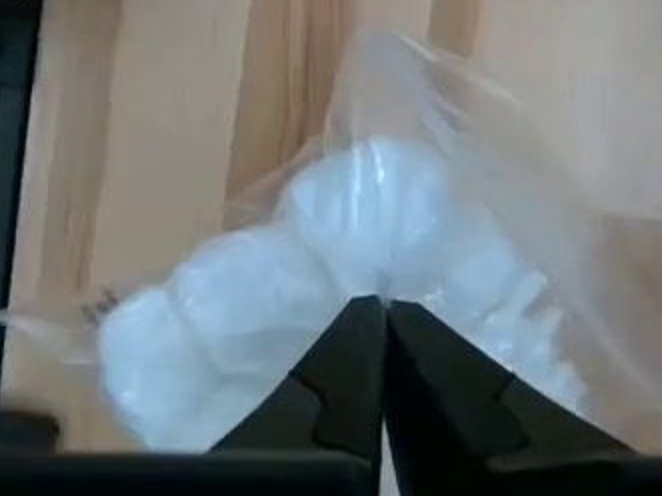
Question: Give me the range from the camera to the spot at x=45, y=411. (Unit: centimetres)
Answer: 17.0 cm

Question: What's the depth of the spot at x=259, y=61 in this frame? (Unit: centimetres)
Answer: 15.5 cm

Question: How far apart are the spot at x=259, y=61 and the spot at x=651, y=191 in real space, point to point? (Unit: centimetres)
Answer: 9.6 cm

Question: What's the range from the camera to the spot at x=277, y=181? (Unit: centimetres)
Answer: 15.7 cm

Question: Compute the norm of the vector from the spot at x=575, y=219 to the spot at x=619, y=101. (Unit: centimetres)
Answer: 2.8 cm

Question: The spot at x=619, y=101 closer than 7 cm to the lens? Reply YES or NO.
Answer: NO

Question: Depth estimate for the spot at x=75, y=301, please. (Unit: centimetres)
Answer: 16.6 cm

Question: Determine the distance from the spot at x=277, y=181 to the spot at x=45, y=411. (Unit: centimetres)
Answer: 8.6 cm

